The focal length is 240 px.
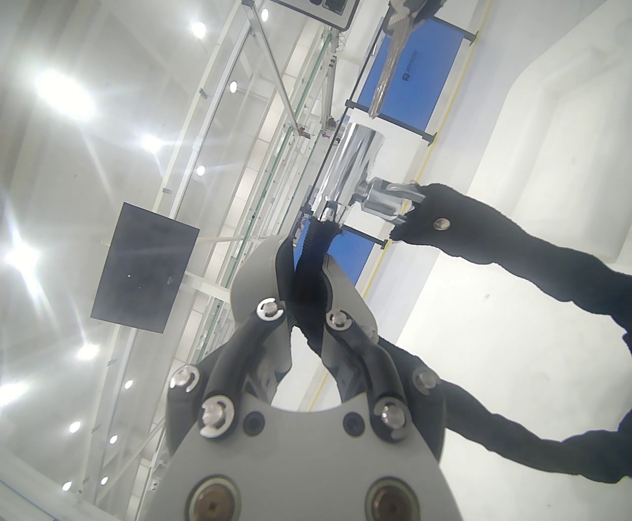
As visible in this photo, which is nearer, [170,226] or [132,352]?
[170,226]

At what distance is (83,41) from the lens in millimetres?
2539

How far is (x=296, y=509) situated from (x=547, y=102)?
0.520 m

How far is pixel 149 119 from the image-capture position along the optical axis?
3513 mm

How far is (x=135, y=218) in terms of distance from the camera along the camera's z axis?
279.5 cm

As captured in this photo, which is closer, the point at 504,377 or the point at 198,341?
the point at 504,377

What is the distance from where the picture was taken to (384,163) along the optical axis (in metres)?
3.099

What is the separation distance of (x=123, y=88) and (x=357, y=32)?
449.6cm

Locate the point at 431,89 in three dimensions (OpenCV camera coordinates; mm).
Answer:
(1583, -2171, 2855)

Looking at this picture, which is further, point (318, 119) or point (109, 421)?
point (318, 119)

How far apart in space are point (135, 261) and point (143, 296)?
47.5cm

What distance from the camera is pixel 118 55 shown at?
286.9 centimetres

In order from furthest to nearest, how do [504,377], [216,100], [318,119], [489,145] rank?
1. [318,119]
2. [216,100]
3. [489,145]
4. [504,377]

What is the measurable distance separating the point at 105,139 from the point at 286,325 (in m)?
4.528

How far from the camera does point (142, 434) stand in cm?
485.5

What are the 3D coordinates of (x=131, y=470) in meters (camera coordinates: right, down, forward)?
(-3.767, 4.529, 4.603)

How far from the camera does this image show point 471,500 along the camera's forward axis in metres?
0.218

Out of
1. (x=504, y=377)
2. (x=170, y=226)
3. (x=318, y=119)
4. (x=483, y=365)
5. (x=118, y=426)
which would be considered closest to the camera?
(x=504, y=377)

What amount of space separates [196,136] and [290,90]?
2543 millimetres

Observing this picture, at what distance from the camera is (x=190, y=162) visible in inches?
153.77

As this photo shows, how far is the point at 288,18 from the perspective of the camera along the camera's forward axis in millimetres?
4285

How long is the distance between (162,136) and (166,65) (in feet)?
3.403

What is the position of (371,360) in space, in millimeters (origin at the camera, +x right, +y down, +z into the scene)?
(21, 32, 75)
